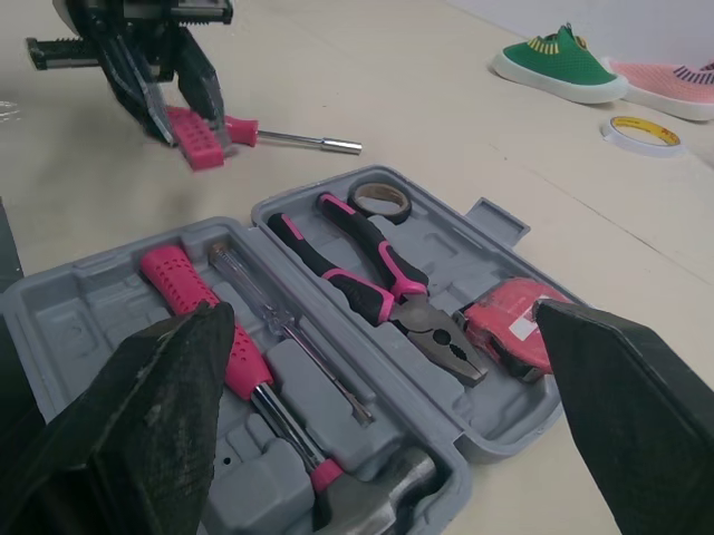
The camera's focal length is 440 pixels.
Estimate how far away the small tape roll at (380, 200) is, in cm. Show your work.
Physical span ≈ 4.4 cm
Edges: (350, 193), (411, 208)
Apparent span = √((411 − 350)² + (208 − 193)²) = 63 px
Depth = focal length × physical span ÷ apparent span = 440 × 4.4 ÷ 63 = 30.7 cm
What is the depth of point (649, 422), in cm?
6.3
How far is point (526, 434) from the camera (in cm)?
18.4
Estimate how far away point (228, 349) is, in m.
0.10
